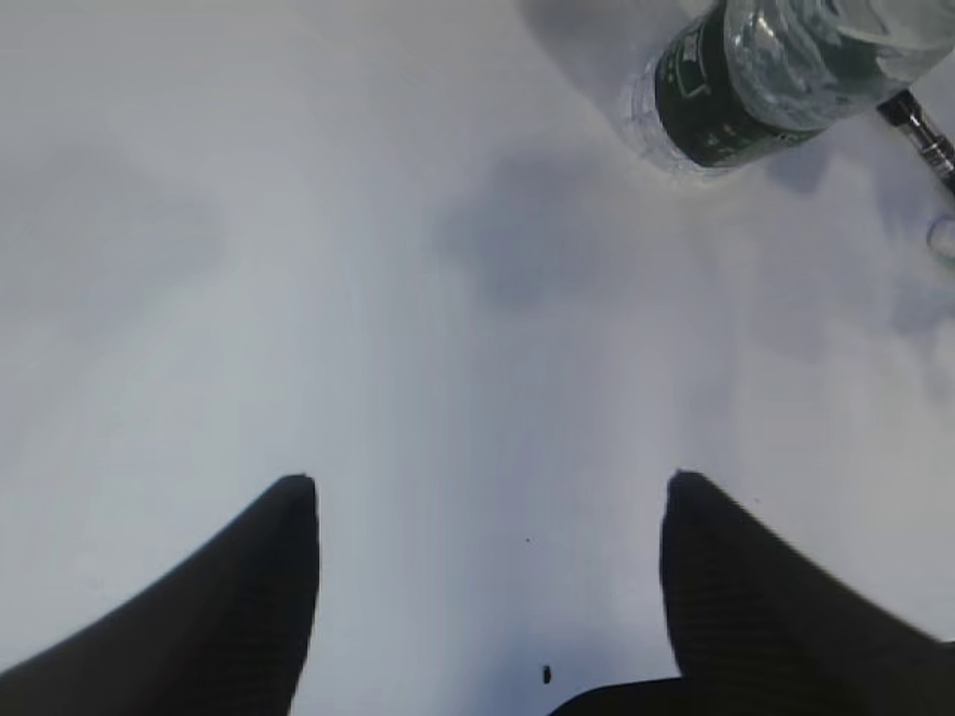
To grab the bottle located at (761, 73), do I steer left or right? right
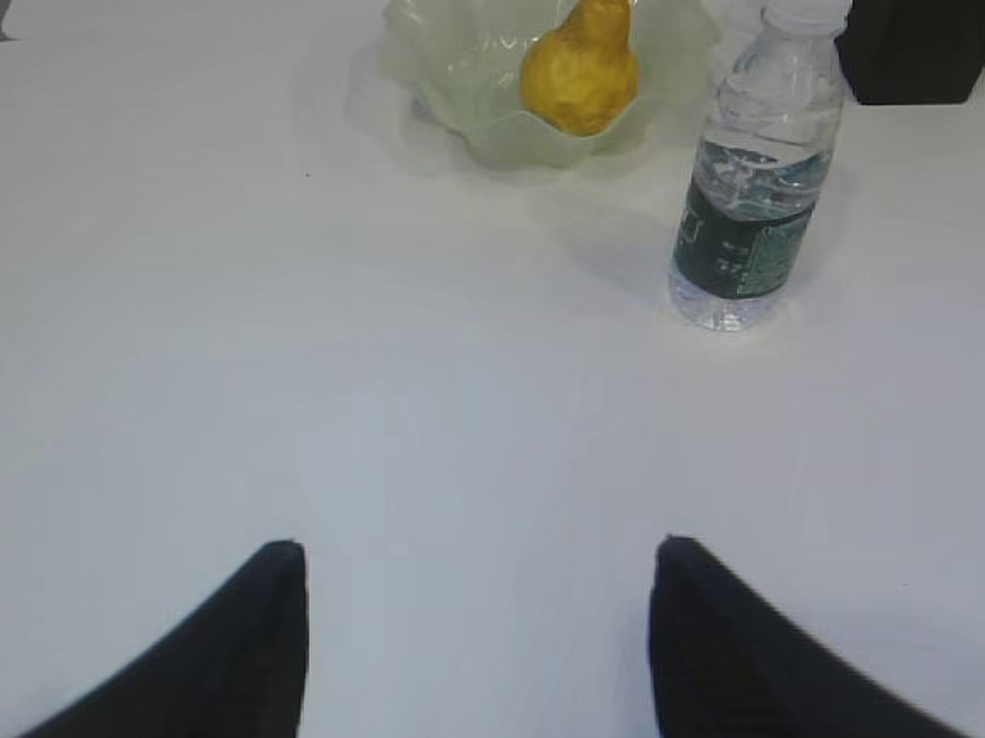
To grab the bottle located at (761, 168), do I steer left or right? right
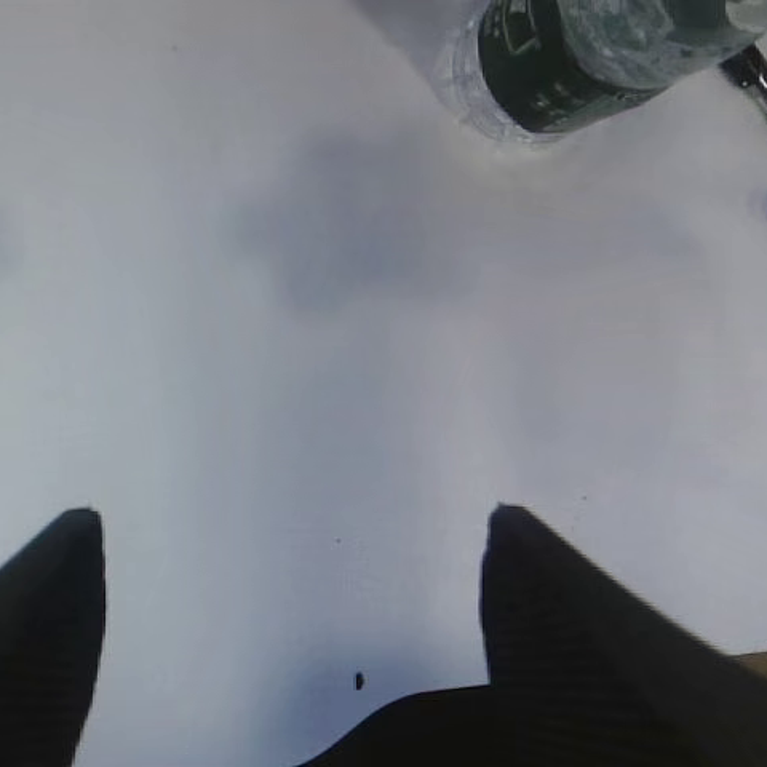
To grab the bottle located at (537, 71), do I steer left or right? right
